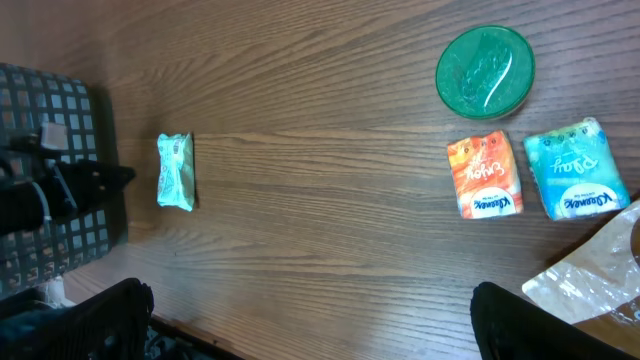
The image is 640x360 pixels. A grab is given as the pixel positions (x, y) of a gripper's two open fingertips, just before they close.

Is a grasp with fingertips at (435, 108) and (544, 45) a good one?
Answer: Yes

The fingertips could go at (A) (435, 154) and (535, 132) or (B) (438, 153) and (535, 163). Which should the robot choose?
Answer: B

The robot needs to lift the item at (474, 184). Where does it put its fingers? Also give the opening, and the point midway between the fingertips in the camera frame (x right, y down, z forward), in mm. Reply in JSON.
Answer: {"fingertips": [[445, 180], [531, 165]], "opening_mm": 75, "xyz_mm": [161, -5, 307]}

